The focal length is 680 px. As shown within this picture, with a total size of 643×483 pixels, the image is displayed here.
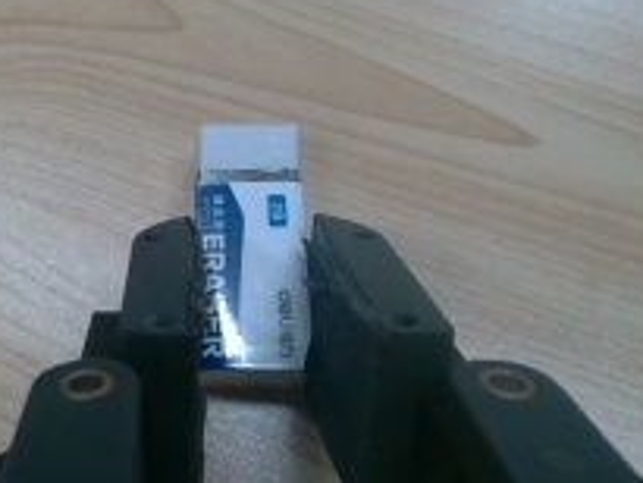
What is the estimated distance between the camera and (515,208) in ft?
0.42

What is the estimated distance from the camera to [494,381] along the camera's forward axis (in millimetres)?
72

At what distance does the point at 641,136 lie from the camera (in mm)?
138

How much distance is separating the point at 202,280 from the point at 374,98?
0.06 meters

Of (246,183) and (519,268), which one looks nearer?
(246,183)

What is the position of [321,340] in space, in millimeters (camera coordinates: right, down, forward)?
(0, 12, 86)

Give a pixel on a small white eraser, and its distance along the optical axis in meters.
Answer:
[249,261], 0.091 meters

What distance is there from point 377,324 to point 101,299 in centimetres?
5.8

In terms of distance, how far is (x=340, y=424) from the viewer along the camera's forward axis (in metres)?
0.08

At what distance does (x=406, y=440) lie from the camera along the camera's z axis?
0.247 ft

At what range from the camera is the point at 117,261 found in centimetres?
11.4

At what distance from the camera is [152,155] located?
0.12 metres

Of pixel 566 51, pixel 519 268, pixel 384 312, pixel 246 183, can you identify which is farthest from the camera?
pixel 566 51

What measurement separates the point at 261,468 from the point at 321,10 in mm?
91

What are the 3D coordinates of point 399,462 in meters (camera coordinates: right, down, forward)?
(0.008, 0.024, 0.076)

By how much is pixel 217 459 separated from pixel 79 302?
0.04 m

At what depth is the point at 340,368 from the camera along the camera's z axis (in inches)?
3.17

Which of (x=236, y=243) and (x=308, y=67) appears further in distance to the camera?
(x=308, y=67)
